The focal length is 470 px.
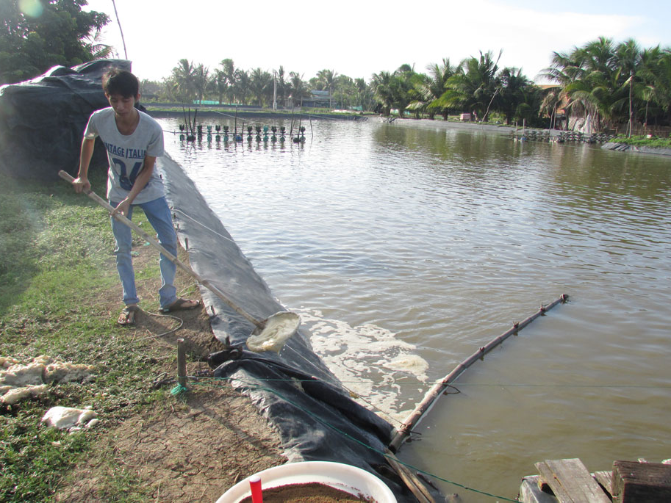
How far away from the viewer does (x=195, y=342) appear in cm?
380

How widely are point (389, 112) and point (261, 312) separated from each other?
7541 cm

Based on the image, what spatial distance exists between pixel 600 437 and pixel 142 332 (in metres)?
4.07

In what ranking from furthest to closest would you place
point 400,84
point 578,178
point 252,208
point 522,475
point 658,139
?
point 400,84 → point 658,139 → point 578,178 → point 252,208 → point 522,475

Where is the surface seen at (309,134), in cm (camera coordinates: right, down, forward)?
(-217, -997, 4007)

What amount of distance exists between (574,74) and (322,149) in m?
27.4

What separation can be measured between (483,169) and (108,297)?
18.7 meters

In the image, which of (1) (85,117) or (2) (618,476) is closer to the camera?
(2) (618,476)

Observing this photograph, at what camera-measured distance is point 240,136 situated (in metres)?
30.8

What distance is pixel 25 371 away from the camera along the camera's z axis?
310cm

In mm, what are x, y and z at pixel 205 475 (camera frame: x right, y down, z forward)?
(-683, 1178, 2499)

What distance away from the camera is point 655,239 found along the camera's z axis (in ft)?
33.9

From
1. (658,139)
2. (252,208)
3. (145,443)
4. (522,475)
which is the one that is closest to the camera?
(145,443)

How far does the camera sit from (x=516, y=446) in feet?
13.1

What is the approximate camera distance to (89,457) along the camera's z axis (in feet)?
8.39

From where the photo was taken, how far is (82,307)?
4.33 meters

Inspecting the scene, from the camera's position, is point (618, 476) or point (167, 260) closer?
point (618, 476)

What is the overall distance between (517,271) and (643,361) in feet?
9.70

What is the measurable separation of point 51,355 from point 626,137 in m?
40.4

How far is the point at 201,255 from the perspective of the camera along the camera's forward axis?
5.78 metres

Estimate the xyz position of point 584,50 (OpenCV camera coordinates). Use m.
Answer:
(21.39, -17.29, 39.96)

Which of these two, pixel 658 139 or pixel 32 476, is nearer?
pixel 32 476

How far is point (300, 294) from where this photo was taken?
6.96 meters
